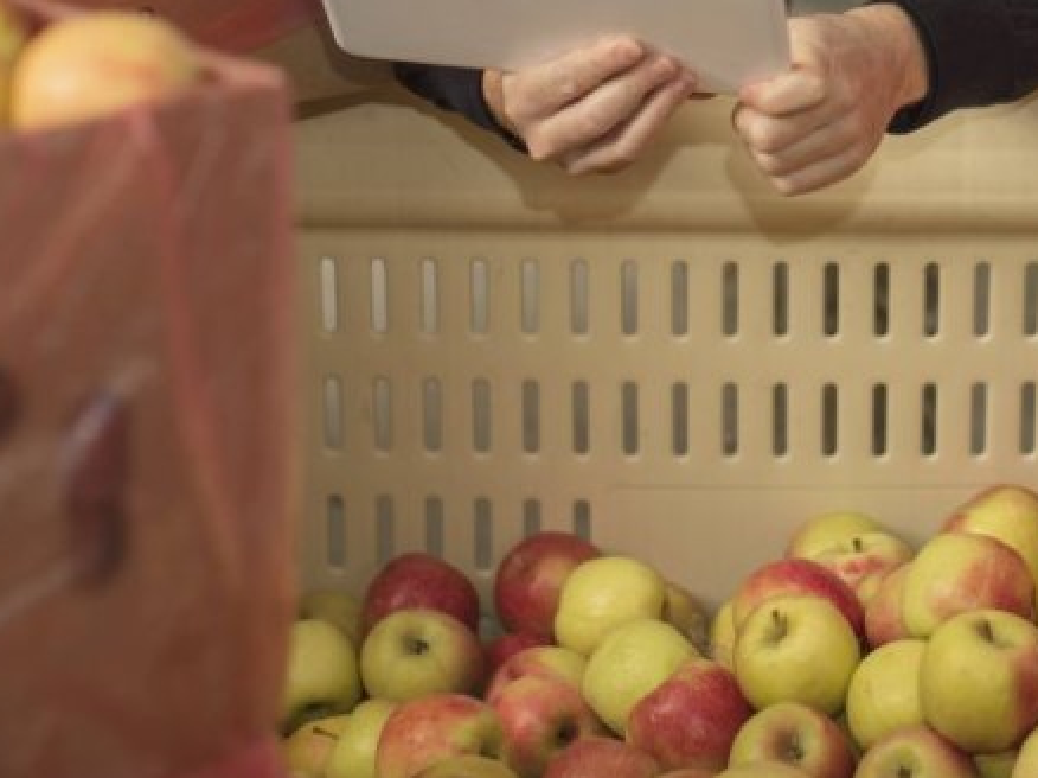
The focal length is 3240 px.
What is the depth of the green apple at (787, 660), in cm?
235.2
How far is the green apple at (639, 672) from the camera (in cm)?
236.9
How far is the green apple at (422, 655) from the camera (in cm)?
241.4
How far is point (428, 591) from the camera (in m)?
2.473
